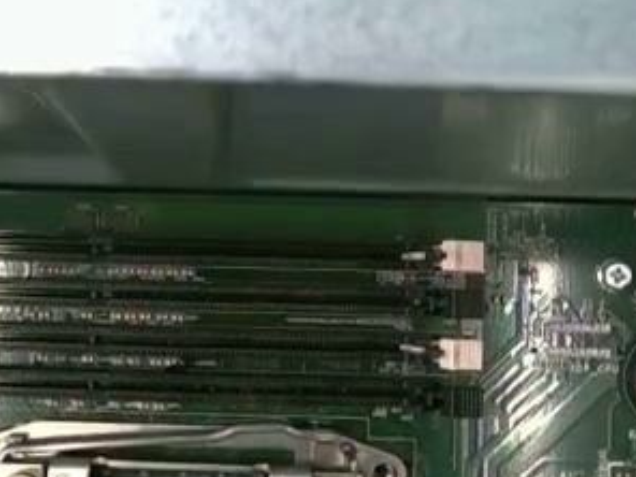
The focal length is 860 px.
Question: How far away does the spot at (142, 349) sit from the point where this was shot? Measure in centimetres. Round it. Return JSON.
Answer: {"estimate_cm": 19}

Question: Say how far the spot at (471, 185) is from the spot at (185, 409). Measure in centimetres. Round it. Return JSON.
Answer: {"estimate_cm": 8}

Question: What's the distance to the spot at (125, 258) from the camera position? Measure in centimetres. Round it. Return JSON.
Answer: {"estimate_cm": 19}

